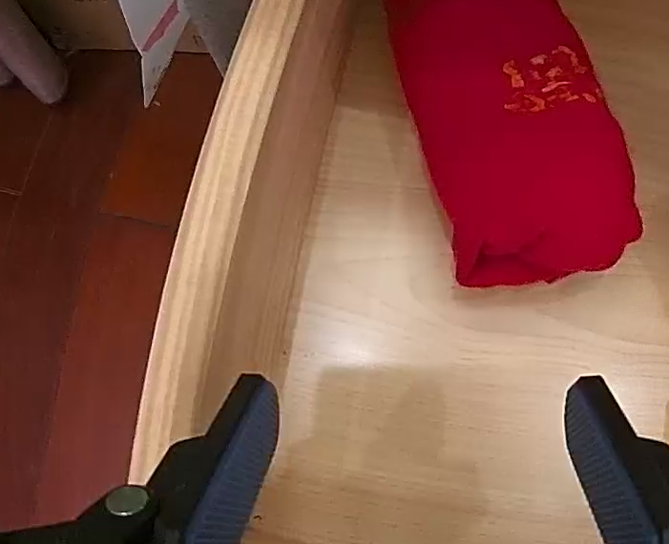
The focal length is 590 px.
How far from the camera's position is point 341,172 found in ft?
0.72

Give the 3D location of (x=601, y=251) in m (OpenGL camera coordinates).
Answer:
(0.078, 0.005, -0.161)

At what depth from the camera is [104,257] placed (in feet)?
1.94

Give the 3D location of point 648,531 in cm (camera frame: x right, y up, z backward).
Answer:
(4.0, -3.6, -6.5)

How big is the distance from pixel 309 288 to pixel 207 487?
12.9 centimetres

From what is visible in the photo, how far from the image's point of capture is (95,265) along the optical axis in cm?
59.2

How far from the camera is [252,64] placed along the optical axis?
15.1cm

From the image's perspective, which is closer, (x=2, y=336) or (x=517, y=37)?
(x=517, y=37)

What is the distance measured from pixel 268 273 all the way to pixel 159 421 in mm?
61

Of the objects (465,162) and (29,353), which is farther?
(29,353)

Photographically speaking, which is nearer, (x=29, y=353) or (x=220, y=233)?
(x=220, y=233)

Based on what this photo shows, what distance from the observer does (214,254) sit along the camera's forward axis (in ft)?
0.47

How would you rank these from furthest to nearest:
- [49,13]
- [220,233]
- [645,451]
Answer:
1. [49,13]
2. [220,233]
3. [645,451]

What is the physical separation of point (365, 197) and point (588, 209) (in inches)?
3.40

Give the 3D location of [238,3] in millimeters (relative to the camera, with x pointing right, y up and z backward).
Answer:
(-35, 90, -184)

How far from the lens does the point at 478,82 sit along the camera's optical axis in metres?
0.17

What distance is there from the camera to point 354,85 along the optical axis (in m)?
0.23

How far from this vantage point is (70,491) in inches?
21.53

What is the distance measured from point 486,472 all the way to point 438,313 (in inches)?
2.33

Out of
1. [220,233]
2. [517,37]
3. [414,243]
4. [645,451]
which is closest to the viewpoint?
[645,451]

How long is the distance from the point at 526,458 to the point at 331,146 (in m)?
0.14

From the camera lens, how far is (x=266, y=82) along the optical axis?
15.2 cm

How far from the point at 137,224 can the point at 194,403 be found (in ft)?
1.62
